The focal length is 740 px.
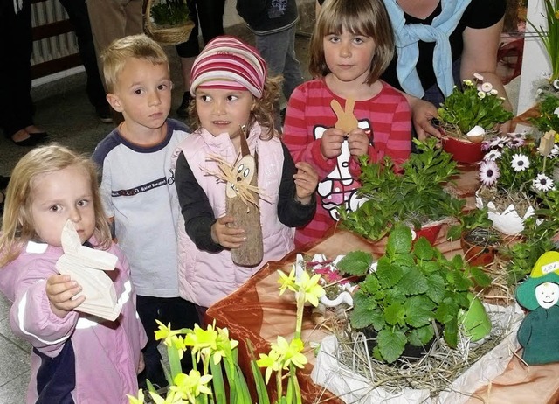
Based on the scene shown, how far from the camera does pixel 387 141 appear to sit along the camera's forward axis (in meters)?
2.22

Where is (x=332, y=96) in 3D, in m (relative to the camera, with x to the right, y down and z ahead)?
(0.16, -0.32, 2.26)

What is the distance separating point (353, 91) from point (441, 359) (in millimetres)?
1147

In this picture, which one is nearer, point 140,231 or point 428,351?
point 428,351

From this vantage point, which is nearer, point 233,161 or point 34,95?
point 233,161

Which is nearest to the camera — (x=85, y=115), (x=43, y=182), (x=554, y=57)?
(x=43, y=182)

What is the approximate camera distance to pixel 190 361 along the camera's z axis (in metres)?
2.34

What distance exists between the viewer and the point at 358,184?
7.27 feet

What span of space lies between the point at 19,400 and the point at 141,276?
742mm

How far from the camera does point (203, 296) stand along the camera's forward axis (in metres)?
2.11

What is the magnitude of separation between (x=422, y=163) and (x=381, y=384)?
0.70m

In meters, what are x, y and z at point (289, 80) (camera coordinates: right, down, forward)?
(0.06, -0.75, 4.54)

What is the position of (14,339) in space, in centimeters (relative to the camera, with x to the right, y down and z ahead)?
(-106, 55, 296)

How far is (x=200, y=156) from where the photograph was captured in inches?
79.4

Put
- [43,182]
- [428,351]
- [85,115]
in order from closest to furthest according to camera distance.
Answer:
1. [428,351]
2. [43,182]
3. [85,115]

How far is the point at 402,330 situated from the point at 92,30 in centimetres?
369

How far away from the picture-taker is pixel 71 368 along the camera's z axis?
1.73 metres

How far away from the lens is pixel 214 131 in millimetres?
2012

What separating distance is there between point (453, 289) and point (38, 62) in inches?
193

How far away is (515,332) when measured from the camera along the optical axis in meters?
1.41

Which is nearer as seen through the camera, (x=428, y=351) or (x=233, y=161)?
(x=428, y=351)

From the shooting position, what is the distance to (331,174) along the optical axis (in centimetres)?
221

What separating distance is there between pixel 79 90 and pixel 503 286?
4.73m
